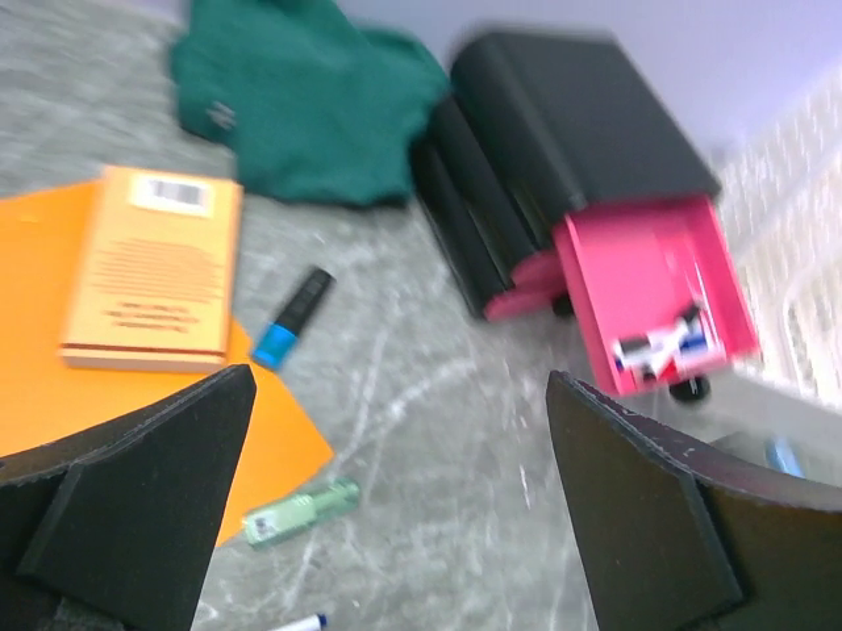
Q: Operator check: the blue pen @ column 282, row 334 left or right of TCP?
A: left
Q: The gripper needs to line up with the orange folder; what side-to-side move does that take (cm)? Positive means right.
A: -25.0
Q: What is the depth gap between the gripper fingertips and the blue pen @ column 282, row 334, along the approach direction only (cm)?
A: 17.4
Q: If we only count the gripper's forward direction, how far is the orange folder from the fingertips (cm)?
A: 9.6
